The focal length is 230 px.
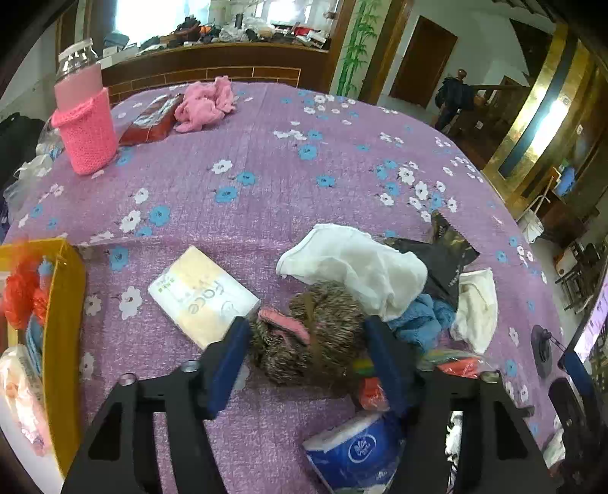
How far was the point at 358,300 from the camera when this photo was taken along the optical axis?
130mm

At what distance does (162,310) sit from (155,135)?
25.0 cm

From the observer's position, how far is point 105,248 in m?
0.142

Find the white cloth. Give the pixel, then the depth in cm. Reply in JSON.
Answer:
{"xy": [361, 266], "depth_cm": 13.6}

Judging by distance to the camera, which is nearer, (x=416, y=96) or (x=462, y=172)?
(x=462, y=172)

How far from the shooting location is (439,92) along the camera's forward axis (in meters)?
2.136

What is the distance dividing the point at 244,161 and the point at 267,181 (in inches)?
1.67

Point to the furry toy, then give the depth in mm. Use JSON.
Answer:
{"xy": [312, 342], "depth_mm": 108}

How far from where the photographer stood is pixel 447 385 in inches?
2.42

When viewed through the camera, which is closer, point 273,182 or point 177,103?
point 273,182

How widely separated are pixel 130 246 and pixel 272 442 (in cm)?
17.5

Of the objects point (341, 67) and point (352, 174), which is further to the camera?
point (341, 67)

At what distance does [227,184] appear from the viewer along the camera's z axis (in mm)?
208

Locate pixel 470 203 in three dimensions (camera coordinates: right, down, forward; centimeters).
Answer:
(26.3, -9.2, 30.6)

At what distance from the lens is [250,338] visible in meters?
0.112

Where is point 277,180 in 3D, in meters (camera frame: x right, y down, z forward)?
(-0.030, -0.079, 0.224)

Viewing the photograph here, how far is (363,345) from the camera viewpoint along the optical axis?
109 mm

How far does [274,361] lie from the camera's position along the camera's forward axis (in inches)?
4.19

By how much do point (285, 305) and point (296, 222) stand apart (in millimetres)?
76
